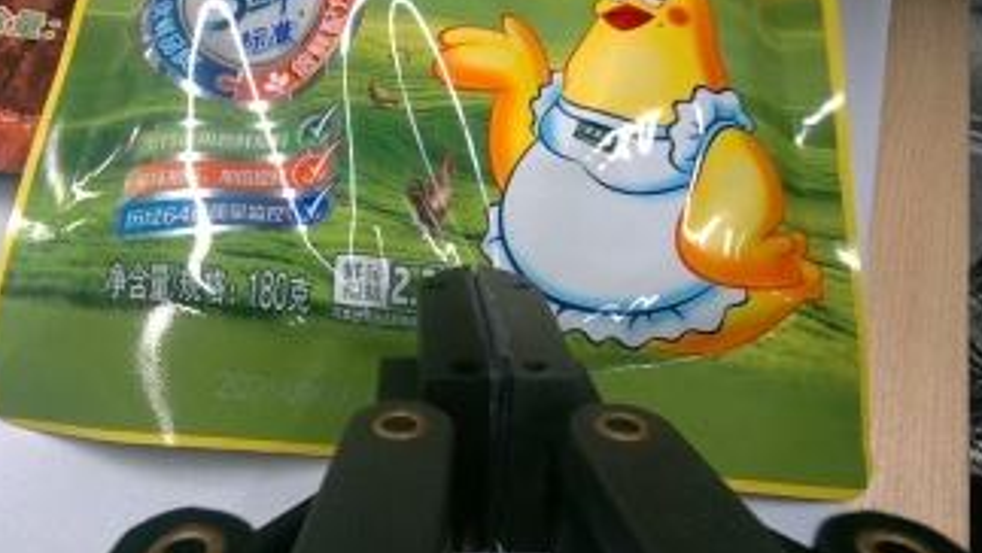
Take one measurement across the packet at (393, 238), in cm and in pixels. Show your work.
Physical span ≈ 14.7 cm
Edges: (7, 238), (855, 238)
Span in the image = 855 − 7 = 848 px
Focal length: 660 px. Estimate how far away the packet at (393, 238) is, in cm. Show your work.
Depth = focal length × physical span / span in the image = 660 × 14.7 / 848 = 11.4 cm
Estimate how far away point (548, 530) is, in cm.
8.1
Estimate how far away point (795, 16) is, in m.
0.129
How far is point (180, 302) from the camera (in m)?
0.105
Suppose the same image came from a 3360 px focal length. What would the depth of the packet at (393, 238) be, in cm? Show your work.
Depth = focal length × physical span / span in the image = 3360 × 14.7 / 848 = 58.2 cm
